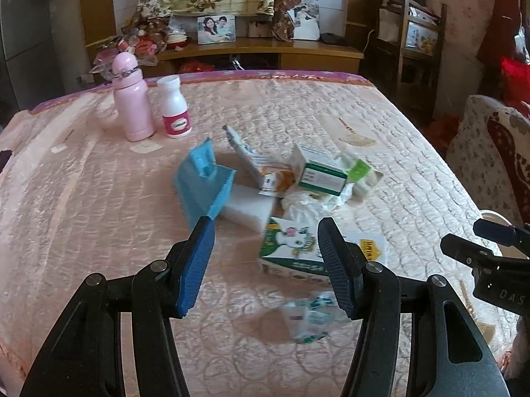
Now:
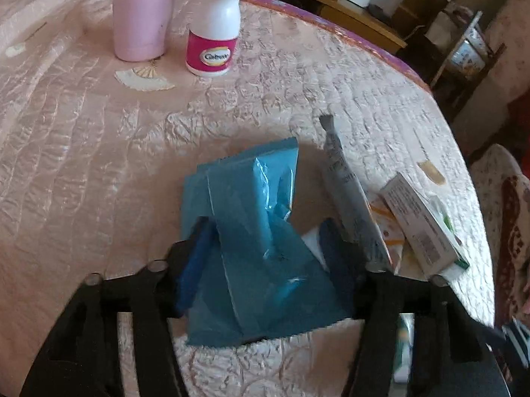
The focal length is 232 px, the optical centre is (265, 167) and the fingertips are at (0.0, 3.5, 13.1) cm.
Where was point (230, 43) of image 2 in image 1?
[183, 115]
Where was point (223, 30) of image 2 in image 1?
[177, 110]
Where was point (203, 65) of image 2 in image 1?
[175, 131]
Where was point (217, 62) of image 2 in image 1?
[181, 127]
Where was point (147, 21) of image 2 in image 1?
[139, 117]
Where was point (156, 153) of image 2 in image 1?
[156, 176]
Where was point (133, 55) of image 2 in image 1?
[137, 136]
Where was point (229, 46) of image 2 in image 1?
[184, 117]
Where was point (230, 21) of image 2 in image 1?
[179, 103]
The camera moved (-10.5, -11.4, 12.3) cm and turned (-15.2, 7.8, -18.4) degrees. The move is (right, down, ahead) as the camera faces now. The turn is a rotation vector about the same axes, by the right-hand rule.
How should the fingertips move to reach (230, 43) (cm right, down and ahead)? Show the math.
In image 1: (183, 115)
Lens distortion: too large to triangulate
Estimated depth: about 19.4 cm
Right of the camera: about -3.3 cm
Down from the camera: about -11.6 cm
From the fingertips = (right, down, depth) - fingertips = (-3.3, -11.6, 19.4) - (0.0, 3.5, 13.1) = (-3.3, -15.1, 6.3) cm
Between the fingers? no
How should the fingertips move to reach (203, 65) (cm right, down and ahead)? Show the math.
In image 1: (175, 131)
Lens distortion: too large to triangulate
Estimated depth: about 20.4 cm
Right of the camera: about -6.0 cm
Down from the camera: about -9.8 cm
From the fingertips = (right, down, depth) - fingertips = (-6.0, -9.8, 20.4) - (0.0, 3.5, 13.1) = (-6.0, -13.3, 7.3) cm
Between the fingers? no
